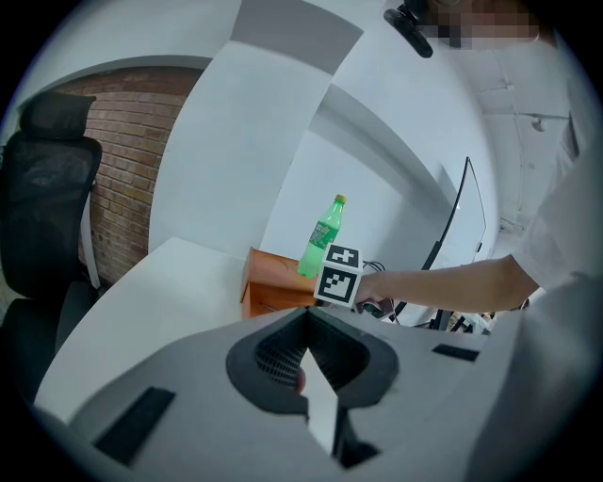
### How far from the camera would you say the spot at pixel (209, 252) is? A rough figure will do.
398 millimetres

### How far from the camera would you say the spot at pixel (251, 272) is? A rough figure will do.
294 millimetres

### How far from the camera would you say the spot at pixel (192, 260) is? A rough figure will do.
329 millimetres

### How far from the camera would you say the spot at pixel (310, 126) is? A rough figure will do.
513 millimetres

